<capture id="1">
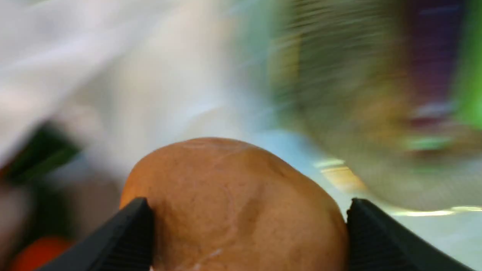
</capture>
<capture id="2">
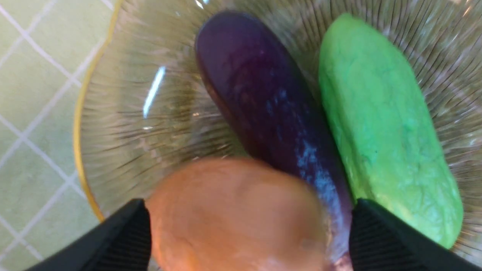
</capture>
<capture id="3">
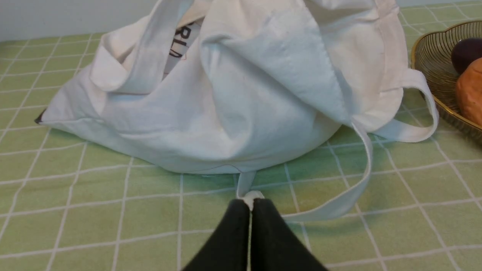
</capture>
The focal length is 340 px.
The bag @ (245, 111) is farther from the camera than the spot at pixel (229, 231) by 5.6 inches.
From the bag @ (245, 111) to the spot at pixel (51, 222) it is 7.3 inches.
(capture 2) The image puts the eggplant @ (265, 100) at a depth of 6.3 inches.
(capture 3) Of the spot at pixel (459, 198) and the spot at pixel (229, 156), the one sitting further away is the spot at pixel (459, 198).
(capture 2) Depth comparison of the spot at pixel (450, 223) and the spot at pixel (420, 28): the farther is the spot at pixel (420, 28).
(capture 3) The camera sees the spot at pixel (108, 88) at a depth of 9.6 inches.
